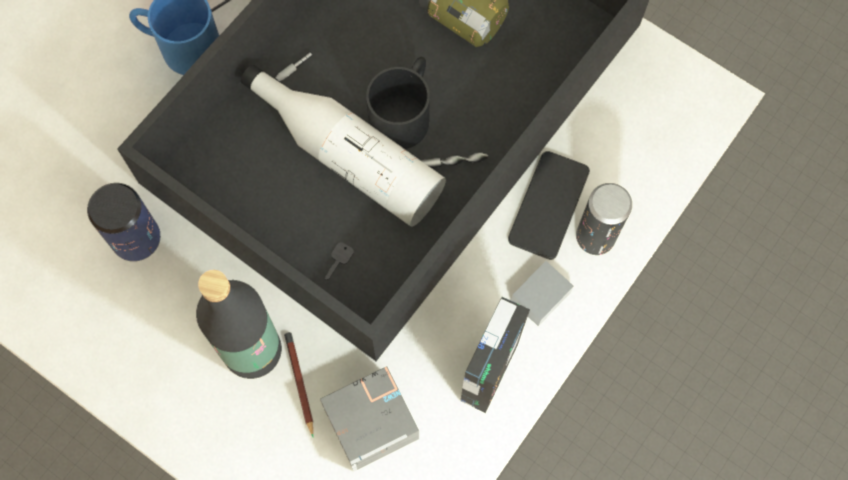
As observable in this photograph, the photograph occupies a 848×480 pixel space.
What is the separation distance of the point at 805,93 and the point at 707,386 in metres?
0.63

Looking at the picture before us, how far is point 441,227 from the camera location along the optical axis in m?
1.56

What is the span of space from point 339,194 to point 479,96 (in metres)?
0.23

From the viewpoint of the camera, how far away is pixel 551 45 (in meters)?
1.65

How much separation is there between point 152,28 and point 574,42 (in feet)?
1.87

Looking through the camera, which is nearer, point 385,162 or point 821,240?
point 385,162

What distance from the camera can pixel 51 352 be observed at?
59.48 inches

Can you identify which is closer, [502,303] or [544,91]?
[502,303]

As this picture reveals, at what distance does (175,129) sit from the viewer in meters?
1.54

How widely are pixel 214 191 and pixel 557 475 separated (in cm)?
87.9

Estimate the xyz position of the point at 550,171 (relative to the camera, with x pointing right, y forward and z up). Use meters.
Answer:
(0.168, 1.581, 0.091)

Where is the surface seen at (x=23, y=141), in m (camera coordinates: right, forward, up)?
(-0.539, 1.601, 0.132)

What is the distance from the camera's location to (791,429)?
2.13m

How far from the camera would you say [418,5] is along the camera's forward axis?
1.66m

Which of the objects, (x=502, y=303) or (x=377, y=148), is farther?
(x=377, y=148)

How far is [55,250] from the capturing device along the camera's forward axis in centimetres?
155.3

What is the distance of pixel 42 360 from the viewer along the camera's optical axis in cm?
150.7
